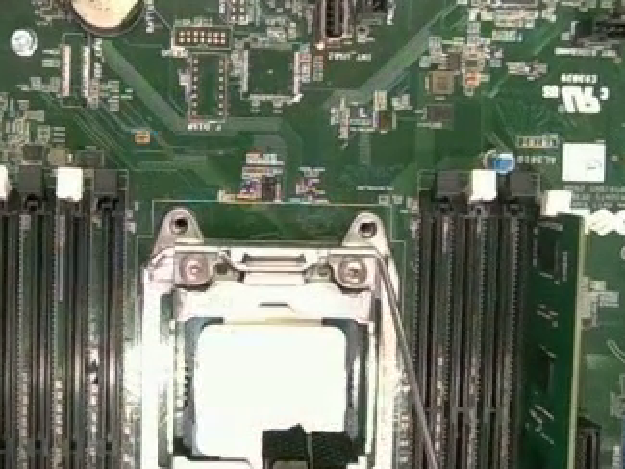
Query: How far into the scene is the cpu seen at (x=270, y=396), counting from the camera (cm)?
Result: Looks like 22.6 centimeters.
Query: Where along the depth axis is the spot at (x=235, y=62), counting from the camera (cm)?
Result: I'd estimate 22.1 centimeters.
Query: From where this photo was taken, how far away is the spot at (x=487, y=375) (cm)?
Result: Estimated at 23.7 centimeters.
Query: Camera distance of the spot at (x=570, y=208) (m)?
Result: Estimated at 0.238 meters.
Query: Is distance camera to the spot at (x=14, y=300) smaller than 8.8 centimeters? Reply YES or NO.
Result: NO
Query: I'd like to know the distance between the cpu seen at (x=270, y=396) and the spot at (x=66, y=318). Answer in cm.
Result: That's roughly 6.4 centimeters.
